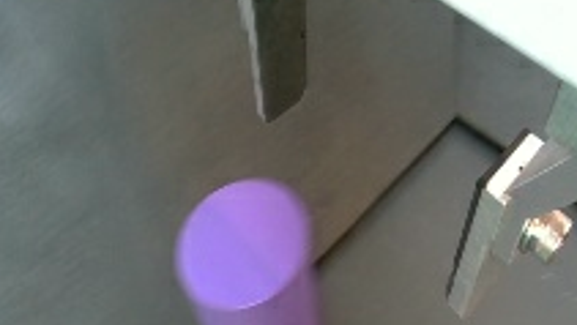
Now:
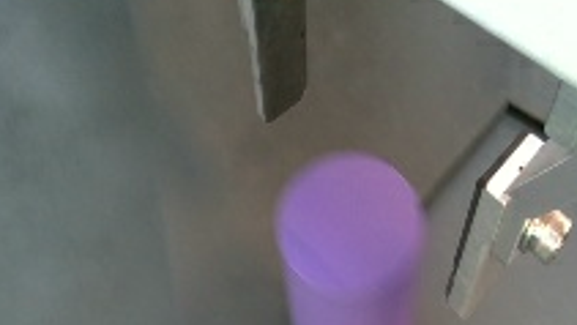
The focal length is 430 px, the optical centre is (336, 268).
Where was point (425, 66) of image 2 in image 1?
[372, 85]
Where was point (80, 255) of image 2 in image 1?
[24, 261]
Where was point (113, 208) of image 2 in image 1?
[56, 220]
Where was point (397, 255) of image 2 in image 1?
[285, 275]
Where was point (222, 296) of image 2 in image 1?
[162, 300]
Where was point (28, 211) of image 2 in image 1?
out of view
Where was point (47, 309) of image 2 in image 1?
out of view
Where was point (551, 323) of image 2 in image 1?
out of view
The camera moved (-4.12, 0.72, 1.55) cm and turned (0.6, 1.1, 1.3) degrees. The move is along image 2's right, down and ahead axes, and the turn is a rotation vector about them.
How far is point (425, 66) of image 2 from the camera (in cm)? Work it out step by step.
Same point in image 1: (372, 85)
Lens distortion: small, but non-square pixels can throw off triangulation
Depth by eye ~ 28.2 cm
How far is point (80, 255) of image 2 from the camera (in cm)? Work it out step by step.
Same point in image 1: (24, 261)
Lens distortion: small
Without the rotation = (24, 261) rotated by (-0.6, -1.1, -1.3) degrees = (11, 273)
Disparity in x = 11 - 80 = -69 px
Pixels from centre = 11 - 336 = -325 px
Depth = (focal length * move right - pixels from centre * move ahead) / disparity = (430 * (-4.12) - (-325) * 1.55) / (-69) = (-1771.6 - (-503.75)) / (-69) = -1267.85 / (-69) = 18.4 cm
